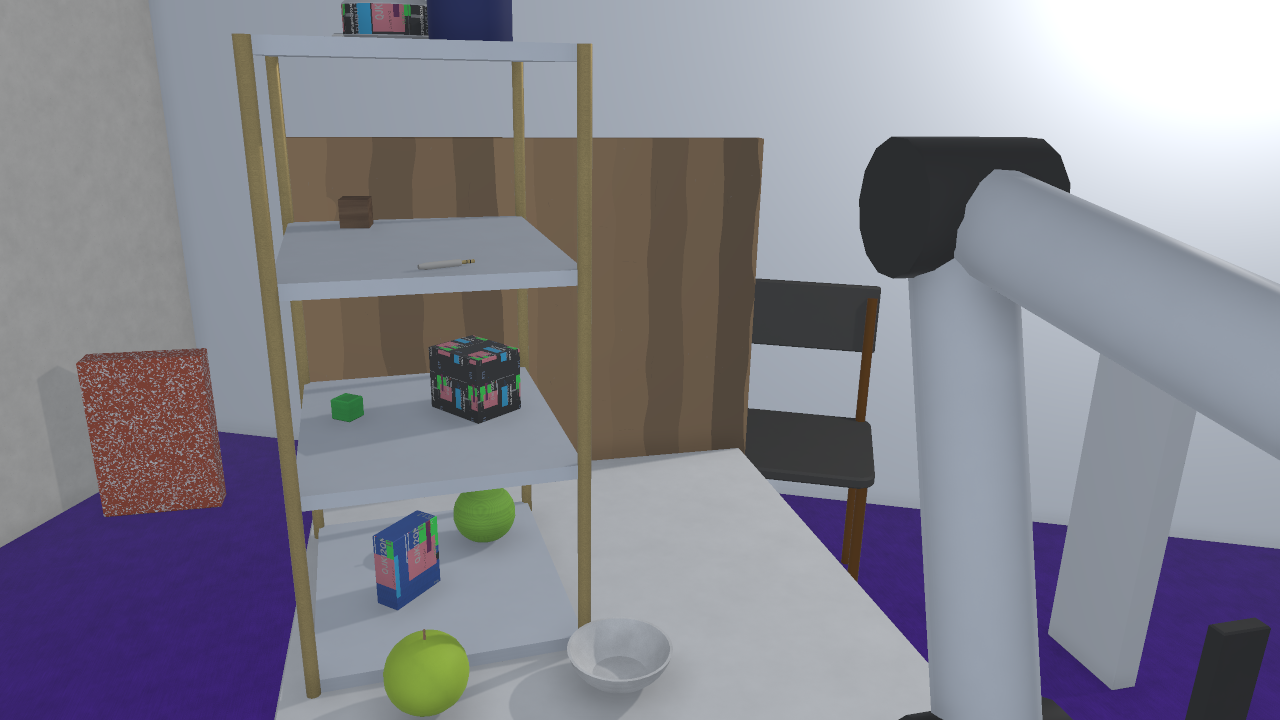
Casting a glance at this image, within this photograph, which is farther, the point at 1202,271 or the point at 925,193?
the point at 925,193

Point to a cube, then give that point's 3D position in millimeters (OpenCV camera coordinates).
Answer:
[347,407], at (-314, 51, 967)

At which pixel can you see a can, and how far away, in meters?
(385,18), 0.782 meters

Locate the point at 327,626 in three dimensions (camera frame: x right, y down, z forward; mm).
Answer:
(-329, 281, 947)

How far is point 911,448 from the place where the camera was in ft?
9.839

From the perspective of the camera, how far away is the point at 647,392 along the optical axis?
4.535ft

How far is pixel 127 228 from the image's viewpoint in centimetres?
308.5

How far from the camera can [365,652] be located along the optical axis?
907mm

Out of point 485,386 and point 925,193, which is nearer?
point 925,193

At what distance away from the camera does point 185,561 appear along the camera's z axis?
8.680 ft

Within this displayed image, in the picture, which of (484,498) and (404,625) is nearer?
(404,625)

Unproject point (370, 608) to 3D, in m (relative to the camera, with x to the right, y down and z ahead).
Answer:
(-0.294, 0.271, 0.980)

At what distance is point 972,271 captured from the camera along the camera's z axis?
0.558m

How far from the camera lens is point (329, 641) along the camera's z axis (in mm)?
923

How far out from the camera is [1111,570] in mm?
2145

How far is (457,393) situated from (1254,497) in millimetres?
2828

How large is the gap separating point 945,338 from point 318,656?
684 mm

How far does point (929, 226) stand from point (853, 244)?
2.363 meters

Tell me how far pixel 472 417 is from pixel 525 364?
0.196 metres
